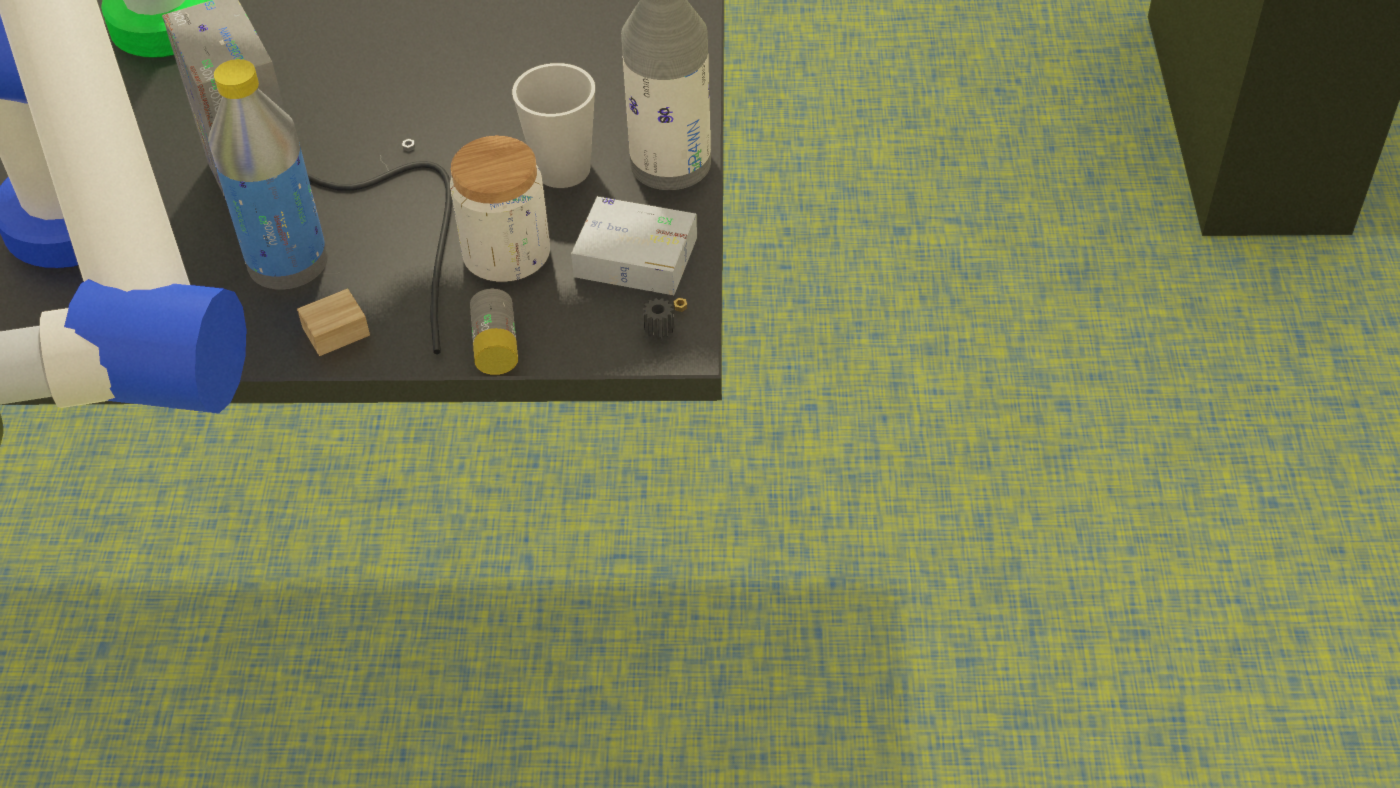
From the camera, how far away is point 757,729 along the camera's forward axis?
1.943m

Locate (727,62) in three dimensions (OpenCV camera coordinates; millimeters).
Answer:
(42, -508, 2704)

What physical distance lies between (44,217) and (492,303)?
1.259 feet

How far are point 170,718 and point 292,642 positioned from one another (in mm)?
157

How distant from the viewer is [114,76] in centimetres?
126.0

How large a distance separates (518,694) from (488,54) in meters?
0.745

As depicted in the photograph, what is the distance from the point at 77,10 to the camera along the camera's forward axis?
4.132ft

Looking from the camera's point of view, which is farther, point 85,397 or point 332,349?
point 332,349

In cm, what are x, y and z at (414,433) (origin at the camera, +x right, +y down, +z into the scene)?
(-36.1, 5.0, 223.3)

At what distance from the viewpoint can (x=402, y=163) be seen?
1.515 meters

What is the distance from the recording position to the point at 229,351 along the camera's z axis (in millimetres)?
1229

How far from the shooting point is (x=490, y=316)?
4.423 ft

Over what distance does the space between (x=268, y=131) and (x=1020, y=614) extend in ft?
3.586

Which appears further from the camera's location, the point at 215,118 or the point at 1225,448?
the point at 1225,448

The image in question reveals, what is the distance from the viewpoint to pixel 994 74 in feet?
8.759

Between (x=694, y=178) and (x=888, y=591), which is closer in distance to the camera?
(x=694, y=178)

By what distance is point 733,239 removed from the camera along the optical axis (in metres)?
2.449
